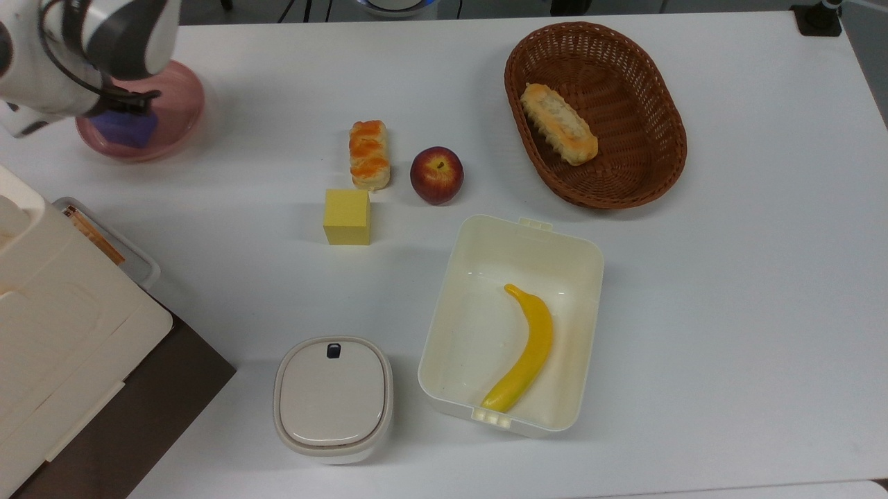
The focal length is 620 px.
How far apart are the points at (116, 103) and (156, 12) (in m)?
0.242
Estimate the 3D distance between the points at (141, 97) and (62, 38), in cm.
20.6
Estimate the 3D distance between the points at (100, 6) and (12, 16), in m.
0.079
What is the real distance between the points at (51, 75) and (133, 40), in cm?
10.3
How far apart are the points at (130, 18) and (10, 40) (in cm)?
10.9
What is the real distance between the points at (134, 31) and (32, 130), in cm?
23.5
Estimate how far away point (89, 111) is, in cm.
80.1
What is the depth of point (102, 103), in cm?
80.8
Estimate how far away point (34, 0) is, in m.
0.623
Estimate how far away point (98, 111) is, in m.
0.816
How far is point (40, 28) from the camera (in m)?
0.649
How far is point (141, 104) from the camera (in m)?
0.858
